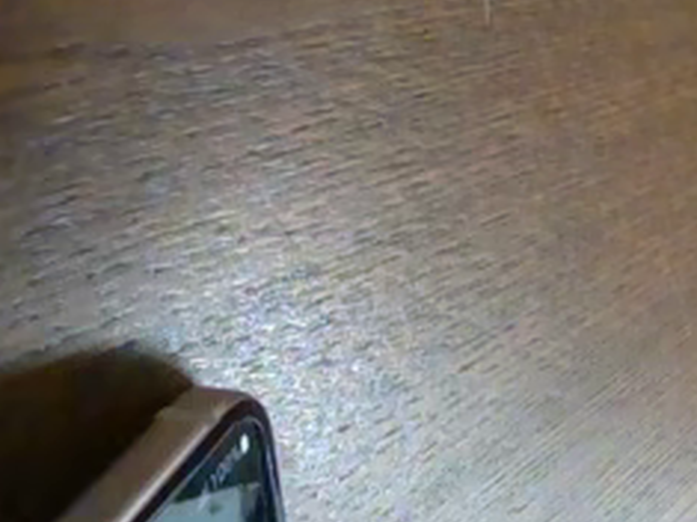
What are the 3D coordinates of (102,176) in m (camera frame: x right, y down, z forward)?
(-0.023, -0.008, 0.100)

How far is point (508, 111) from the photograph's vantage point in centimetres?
14.3

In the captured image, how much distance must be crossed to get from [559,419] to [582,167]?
4.8 centimetres

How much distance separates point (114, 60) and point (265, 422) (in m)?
0.041

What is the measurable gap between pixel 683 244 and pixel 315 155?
10.9cm

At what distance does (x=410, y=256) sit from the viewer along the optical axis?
13.5 centimetres

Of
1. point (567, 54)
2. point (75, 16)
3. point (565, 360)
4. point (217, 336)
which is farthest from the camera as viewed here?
point (565, 360)

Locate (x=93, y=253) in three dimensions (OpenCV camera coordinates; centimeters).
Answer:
(-2.5, -0.1, 10.1)

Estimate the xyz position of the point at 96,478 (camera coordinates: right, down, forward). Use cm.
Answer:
(-2.4, 2.1, 9.9)

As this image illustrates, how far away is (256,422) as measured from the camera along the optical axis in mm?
109

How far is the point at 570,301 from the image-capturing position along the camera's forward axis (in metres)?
0.169

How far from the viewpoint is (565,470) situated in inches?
7.17

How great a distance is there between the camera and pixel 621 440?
0.649ft

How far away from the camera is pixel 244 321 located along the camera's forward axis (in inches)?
4.60

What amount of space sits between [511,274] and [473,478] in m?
0.035

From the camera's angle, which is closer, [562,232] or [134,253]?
[134,253]

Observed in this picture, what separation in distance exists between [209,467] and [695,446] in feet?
0.534

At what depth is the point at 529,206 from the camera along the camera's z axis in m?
0.153

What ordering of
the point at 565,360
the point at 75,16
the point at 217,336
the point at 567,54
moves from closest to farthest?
the point at 75,16
the point at 217,336
the point at 567,54
the point at 565,360

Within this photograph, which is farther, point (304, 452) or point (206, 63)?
point (304, 452)

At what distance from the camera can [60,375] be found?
0.102 m

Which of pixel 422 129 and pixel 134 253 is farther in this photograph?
pixel 422 129

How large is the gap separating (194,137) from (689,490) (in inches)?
7.06
